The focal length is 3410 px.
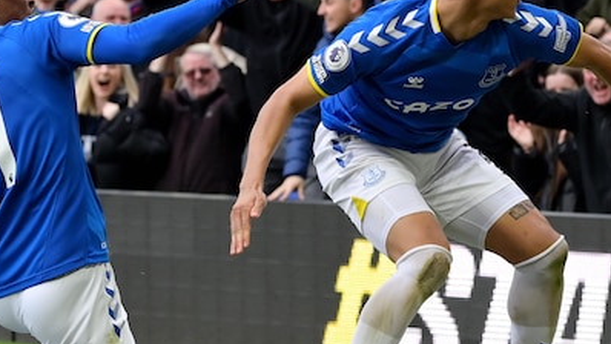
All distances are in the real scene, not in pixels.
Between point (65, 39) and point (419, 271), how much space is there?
5.98 feet

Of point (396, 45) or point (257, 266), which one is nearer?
point (396, 45)

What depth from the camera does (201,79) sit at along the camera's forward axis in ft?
81.3

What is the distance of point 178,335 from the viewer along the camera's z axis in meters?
23.0

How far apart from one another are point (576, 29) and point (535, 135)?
909 centimetres

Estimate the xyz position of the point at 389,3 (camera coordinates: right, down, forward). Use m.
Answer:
(0.34, -0.68, 13.87)

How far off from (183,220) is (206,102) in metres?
1.78

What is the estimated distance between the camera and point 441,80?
13864 mm

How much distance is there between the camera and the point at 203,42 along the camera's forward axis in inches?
1043

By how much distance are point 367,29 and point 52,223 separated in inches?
62.0

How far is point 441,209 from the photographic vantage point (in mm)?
14701

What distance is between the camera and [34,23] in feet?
43.0

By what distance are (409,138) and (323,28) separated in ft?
34.3

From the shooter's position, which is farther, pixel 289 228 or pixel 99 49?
pixel 289 228

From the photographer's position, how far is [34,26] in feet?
42.9

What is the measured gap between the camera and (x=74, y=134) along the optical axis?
43.5ft

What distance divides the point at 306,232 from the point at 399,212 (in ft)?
25.8

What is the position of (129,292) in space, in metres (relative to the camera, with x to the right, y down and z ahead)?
(-1.21, 0.83, 23.50)

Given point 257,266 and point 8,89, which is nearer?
point 8,89

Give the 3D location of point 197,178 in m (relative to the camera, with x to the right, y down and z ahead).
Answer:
(-0.78, 0.05, 24.63)

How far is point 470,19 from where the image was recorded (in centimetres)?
1368
